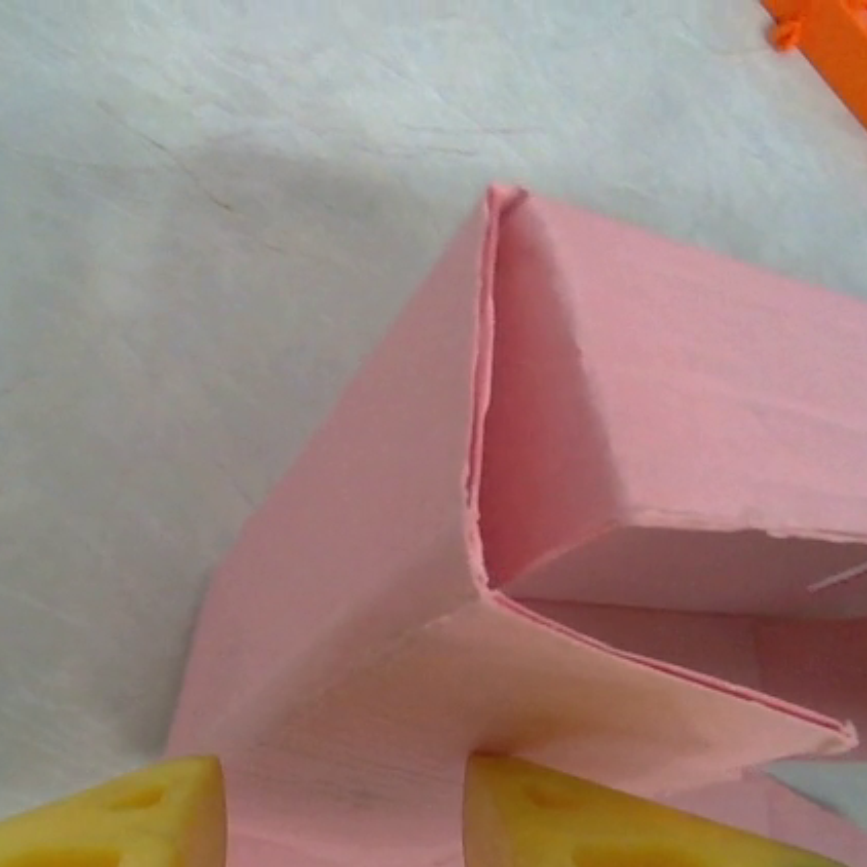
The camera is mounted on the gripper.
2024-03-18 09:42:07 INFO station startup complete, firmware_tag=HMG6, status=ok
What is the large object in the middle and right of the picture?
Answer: An open pink cardboard box
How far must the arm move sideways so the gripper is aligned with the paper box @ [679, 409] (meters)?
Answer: right: 0.028 meters
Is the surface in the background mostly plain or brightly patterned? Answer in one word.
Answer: Plain
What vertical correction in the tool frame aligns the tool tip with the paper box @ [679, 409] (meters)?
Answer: up: 0.049 meters
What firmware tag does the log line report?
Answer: HMG6
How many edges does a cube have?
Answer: A cube has twelve edges.
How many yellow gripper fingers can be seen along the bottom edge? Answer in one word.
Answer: Two
